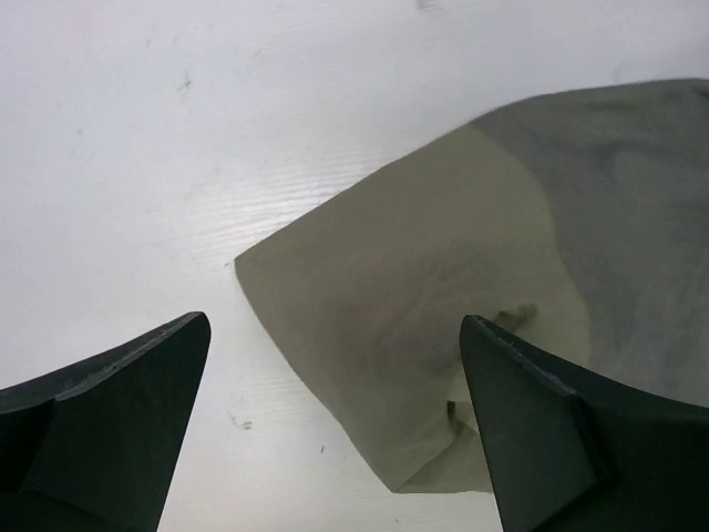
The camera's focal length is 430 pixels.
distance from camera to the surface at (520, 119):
32.0 centimetres.
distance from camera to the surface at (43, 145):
33.5 centimetres.
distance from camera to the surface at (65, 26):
33.0 centimetres.
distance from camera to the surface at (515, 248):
32.5 centimetres.
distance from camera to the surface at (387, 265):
32.7 centimetres.
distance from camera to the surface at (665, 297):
32.6 centimetres.
